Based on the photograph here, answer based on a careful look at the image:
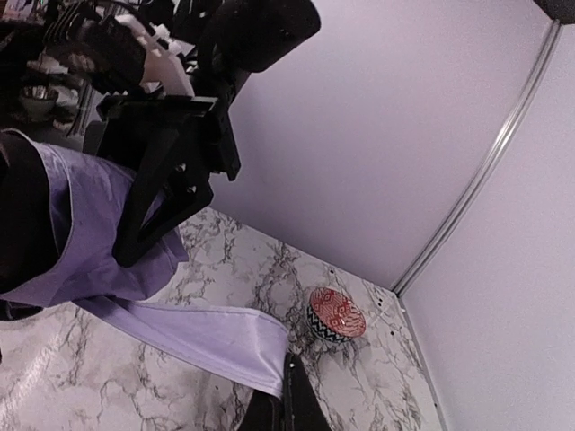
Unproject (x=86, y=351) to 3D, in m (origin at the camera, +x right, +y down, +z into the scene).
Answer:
(-0.229, 0.163, 0.292)

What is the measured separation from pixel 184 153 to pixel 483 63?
0.787 meters

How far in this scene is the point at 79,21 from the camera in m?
0.099

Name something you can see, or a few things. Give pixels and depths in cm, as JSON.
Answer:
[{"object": "small red patterned bowl", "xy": [337, 312], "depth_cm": 55.9}]

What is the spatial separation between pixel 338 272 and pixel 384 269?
0.152 meters

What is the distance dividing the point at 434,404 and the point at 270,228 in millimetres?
569

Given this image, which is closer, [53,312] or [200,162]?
[200,162]

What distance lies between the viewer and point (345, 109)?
0.670 metres

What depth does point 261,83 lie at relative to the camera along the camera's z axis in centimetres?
64.7

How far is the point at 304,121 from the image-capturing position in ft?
2.245

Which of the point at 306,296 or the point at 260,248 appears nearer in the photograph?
the point at 306,296

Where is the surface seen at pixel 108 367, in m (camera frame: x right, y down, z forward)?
(-0.201, 0.180, 0.292)

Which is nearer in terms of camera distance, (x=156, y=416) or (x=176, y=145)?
(x=176, y=145)

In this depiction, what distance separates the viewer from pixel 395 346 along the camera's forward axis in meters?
0.612

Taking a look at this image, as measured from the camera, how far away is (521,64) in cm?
58.2

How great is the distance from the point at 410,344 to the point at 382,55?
0.673m

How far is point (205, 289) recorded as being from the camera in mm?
496

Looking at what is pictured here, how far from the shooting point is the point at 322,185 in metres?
0.743
